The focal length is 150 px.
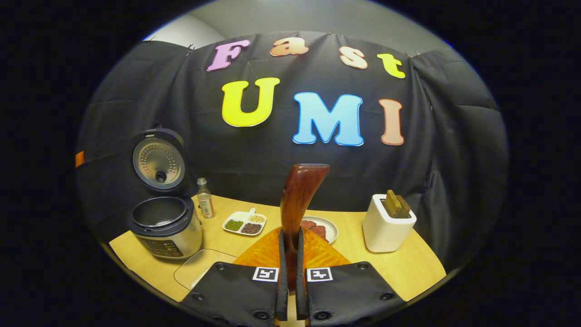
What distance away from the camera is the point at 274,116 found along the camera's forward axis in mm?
716

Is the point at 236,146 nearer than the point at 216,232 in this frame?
No

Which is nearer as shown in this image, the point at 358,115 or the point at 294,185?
the point at 294,185

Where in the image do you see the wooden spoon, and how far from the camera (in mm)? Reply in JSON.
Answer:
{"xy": [297, 200], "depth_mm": 104}

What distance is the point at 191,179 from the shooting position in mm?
794

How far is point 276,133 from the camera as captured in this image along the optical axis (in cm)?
73.2

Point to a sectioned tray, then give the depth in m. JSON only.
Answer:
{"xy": [245, 223], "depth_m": 0.524}

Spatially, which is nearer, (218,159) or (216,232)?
(216,232)

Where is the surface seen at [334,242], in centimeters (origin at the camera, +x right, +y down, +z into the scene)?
(15.1, 30.3, 43.5)

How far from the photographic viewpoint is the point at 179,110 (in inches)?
27.48

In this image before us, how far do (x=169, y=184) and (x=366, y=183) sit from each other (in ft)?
3.057

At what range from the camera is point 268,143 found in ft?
2.437

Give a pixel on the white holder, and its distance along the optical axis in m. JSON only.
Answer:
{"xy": [386, 225], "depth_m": 0.310}

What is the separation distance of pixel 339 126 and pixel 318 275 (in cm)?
75.9

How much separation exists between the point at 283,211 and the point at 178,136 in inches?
17.11

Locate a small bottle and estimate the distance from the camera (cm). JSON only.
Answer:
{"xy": [206, 200], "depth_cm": 50.3}

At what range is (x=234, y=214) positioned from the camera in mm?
585

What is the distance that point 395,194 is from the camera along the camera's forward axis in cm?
75.5

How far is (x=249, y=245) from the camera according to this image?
407 millimetres

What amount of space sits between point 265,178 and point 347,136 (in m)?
0.510

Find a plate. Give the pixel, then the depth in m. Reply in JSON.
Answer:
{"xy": [328, 229], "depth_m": 0.496}

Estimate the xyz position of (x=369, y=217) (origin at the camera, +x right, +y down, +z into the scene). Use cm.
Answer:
(28.5, 21.2, 44.7)
